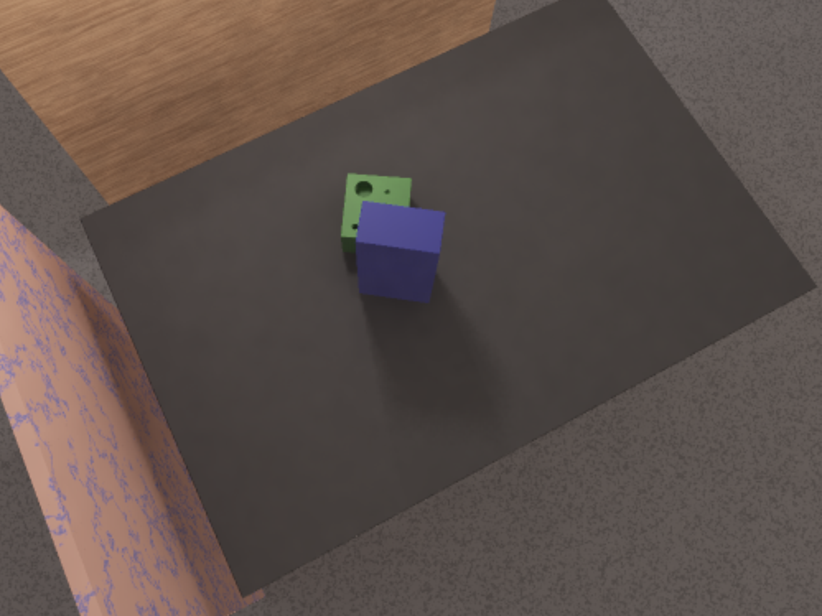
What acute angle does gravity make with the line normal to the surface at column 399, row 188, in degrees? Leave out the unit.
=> 1
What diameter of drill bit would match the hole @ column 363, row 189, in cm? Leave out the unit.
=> 2.8
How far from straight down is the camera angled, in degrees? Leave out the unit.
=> 16
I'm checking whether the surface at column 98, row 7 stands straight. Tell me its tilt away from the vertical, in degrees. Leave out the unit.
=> 0
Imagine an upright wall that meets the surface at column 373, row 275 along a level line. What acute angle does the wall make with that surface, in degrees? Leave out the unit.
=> 0
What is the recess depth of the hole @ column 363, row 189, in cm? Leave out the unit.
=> 2.1
